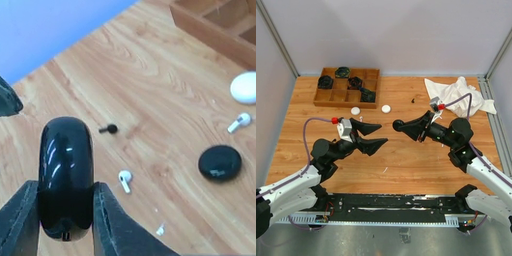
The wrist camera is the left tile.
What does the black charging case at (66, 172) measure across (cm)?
1.9 cm

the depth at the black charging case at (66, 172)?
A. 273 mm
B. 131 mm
B.

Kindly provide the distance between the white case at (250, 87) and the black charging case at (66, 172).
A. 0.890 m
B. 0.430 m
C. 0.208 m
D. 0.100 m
B.

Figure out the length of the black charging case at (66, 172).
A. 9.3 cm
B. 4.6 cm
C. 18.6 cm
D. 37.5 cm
B.

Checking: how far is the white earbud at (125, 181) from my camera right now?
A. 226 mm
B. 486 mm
B.

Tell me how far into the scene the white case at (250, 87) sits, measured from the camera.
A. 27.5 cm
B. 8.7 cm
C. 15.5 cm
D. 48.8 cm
D.

